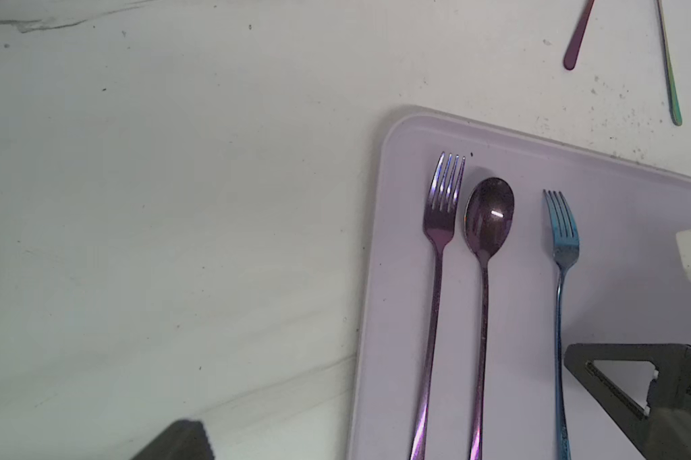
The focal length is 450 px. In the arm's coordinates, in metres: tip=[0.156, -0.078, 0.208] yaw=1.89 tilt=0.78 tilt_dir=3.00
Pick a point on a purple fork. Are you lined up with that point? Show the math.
Purple fork: at (442, 198)
Going straight down, the gripper lands at: (271, 333)
Offset right in the image ≈ 0.113 m
Offset up in the image ≈ 0.082 m
Image right, in the arm's axes = (cos(yaw), sin(yaw)) = (cos(1.89), sin(1.89)) = (-0.314, 0.949)
Image up, in the arm's axes = (-sin(yaw), cos(yaw)) = (-0.949, -0.314)
Move = offset right × image right + offset up × image up = 0.113 × (-0.314, 0.949) + 0.082 × (-0.949, -0.314) = (-0.113, 0.081) m
New position = tip + move = (0.156, -0.078) + (-0.113, 0.081) = (0.043, 0.003) m
Length of the move = √((-0.113)² + 0.081²) = 0.139 m
Lined up (within 0.02 m)? 0.139 ≥ 0.02, so no
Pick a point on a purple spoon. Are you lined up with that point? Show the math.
Purple spoon: at (488, 212)
Going straight down, the gripper lands at: (271, 333)
Offset right in the image ≈ 0.140 m
Offset up in the image ≈ 0.072 m
Image right, in the arm's axes = (cos(yaw), sin(yaw)) = (cos(1.89), sin(1.89)) = (-0.314, 0.949)
Image up, in the arm's axes = (-sin(yaw), cos(yaw)) = (-0.949, -0.314)
Move = offset right × image right + offset up × image up = 0.140 × (-0.314, 0.949) + 0.072 × (-0.949, -0.314) = (-0.112, 0.110) m
New position = tip + move = (0.156, -0.078) + (-0.112, 0.110) = (0.044, 0.032) m
Length of the move = √((-0.112)² + 0.110²) = 0.157 m
Lined up (within 0.02 m)? 0.157 ≥ 0.02, so no
